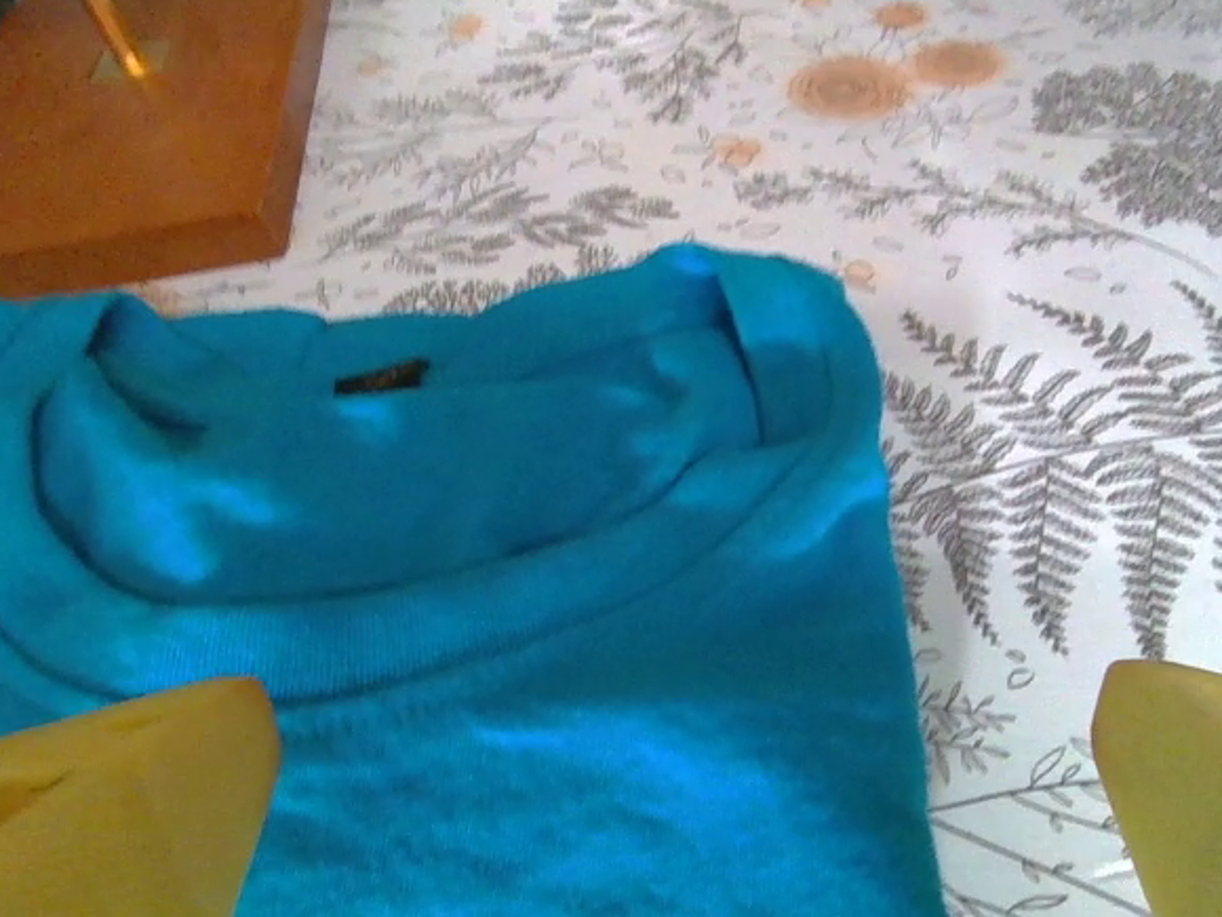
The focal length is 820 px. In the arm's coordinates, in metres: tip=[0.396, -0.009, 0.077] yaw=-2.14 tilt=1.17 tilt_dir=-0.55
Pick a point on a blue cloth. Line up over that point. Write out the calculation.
Blue cloth: at (559, 599)
Where the gripper would land: (691, 774)
Error right in the picture ≈ -0.020 m
Error up in the picture ≈ 0.025 m
Picture right, in the arm's axes = (cos(yaw), sin(yaw)) = (cos(-2.14), sin(-2.14)) = (-0.539, -0.842)
Picture up, in the arm's axes = (-sin(yaw), cos(yaw)) = (0.842, -0.539)
Move = error right × picture right + error up × picture up = -0.020 × (-0.539, -0.842) + 0.025 × (0.842, -0.539) = (0.032, 0.003) m
New position = tip + move = (0.396, -0.009) + (0.032, 0.003) = (0.428, -0.006) m
Distance to move = √(0.032² + 0.003²) = 0.032 m
Already lined up (within 0.02 m)? 0.032 ≥ 0.02, so no
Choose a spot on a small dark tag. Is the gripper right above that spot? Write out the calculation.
Small dark tag: at (399, 378)
Where the gripper would land: (691, 774)
Error right in the picture ≈ -0.057 m
Error up in the picture ≈ 0.078 m
Picture right, in the arm's axes = (cos(yaw), sin(yaw)) = (cos(-2.14), sin(-2.14)) = (-0.539, -0.842)
Picture up, in the arm's axes = (-sin(yaw), cos(yaw)) = (0.842, -0.539)
Move = error right × picture right + error up × picture up = -0.057 × (-0.539, -0.842) + 0.078 × (0.842, -0.539) = (0.096, 0.006) m
New position = tip + move = (0.396, -0.009) + (0.096, 0.006) = (0.492, -0.003) m
Distance to move = √(0.096² + 0.006²) = 0.096 m
Lined up (within 0.02 m)? 0.096 ≥ 0.02, so no
